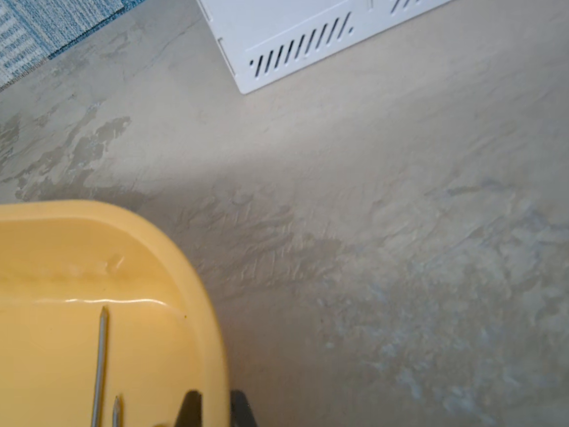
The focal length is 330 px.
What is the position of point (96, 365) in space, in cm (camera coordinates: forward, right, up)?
(14.0, -8.7, -6.6)

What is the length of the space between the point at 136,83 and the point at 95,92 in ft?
0.17

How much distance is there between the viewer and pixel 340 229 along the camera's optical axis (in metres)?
0.16

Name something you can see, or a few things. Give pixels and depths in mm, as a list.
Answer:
- box [214,342]: 87 mm

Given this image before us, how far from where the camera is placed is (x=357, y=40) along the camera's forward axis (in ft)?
0.69

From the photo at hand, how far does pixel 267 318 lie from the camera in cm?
14.7

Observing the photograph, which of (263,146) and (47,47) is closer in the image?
(263,146)

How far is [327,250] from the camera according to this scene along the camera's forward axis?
156mm

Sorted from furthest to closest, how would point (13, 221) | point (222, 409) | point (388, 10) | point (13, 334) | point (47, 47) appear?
1. point (47, 47)
2. point (388, 10)
3. point (13, 334)
4. point (13, 221)
5. point (222, 409)

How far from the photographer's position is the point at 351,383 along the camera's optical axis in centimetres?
12.9

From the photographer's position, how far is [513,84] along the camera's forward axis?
17.2 cm

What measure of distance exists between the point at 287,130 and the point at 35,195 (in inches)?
8.59

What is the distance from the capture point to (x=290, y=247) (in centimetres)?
16.1

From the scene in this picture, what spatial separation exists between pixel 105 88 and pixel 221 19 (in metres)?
0.17

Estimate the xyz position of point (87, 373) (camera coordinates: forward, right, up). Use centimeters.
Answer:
(13.9, -9.2, -7.0)

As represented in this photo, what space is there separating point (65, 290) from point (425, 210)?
0.17 meters

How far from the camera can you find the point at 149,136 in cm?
23.5

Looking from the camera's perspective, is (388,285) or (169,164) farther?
(169,164)
